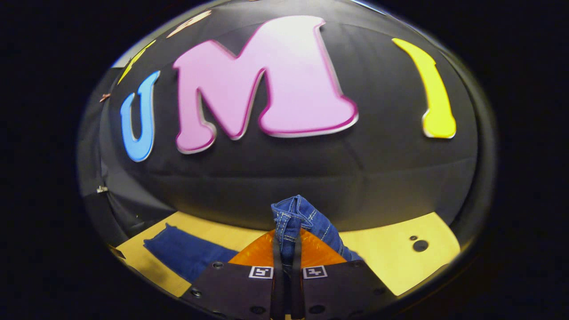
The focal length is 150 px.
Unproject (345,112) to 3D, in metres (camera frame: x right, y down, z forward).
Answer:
(0.087, -0.084, 0.181)

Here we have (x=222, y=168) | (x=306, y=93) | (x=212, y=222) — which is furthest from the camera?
(x=212, y=222)

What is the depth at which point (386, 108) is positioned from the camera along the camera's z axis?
0.163 m

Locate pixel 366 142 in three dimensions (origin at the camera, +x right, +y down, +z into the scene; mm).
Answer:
(128, -36, 194)

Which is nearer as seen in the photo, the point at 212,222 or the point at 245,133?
the point at 245,133

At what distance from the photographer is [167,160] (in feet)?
0.949

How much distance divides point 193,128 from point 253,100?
0.467 feet

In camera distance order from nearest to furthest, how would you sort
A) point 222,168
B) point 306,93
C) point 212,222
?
point 306,93 < point 222,168 < point 212,222

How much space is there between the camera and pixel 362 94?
16.4 centimetres

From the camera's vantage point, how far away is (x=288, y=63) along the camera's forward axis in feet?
0.537

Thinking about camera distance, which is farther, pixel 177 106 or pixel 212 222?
pixel 212 222

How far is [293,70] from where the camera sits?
0.549 feet

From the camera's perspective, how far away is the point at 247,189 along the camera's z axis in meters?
0.282

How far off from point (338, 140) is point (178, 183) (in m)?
0.430

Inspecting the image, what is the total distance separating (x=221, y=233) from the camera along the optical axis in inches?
12.34

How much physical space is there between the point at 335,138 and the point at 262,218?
26.3 cm

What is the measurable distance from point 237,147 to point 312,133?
0.131 m

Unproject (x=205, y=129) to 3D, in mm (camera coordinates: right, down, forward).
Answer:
(-149, -72, 230)

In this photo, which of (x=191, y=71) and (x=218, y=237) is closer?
(x=191, y=71)

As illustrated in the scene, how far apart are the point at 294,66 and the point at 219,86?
0.130 m

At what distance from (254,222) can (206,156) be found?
8.43 inches

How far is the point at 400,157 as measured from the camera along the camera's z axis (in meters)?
0.191

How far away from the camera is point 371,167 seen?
212 mm
